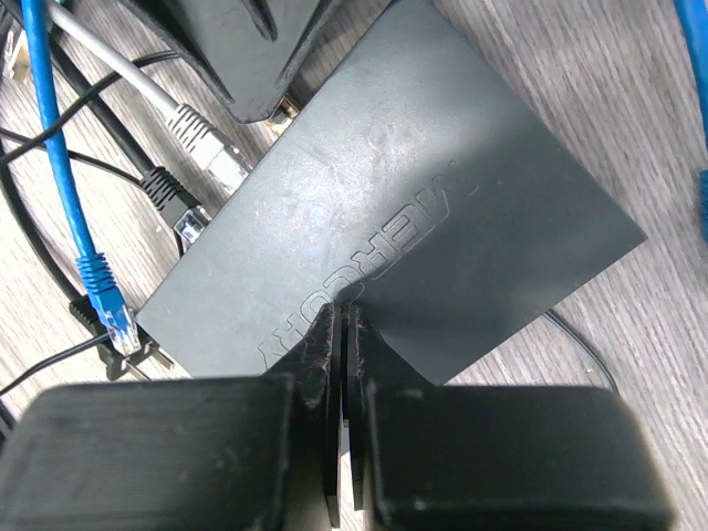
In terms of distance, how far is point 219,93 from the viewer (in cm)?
12.7

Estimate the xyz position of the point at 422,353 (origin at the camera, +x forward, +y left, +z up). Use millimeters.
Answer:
(150, -23, -31)

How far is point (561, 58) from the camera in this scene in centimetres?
13.5

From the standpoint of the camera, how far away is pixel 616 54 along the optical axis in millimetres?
132

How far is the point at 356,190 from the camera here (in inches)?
5.42

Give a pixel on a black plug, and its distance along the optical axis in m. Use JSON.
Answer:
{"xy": [175, 210], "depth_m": 0.166}

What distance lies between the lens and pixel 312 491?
0.194ft

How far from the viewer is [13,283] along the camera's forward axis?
227 mm

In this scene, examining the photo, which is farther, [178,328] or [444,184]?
[178,328]

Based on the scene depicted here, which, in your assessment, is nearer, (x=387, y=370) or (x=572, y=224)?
(x=387, y=370)

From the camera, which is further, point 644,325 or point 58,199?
point 58,199

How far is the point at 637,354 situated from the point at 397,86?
12.9 centimetres

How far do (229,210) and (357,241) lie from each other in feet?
0.151

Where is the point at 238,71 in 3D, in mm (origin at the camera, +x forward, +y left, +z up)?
(121, 33, 54)

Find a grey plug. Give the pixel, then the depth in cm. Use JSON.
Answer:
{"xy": [208, 141], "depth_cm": 15.2}

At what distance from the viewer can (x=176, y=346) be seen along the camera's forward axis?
17.4cm

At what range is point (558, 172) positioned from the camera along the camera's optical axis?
0.123 metres

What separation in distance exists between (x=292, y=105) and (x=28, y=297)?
18.2cm

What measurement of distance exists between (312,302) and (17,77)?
6.54 inches
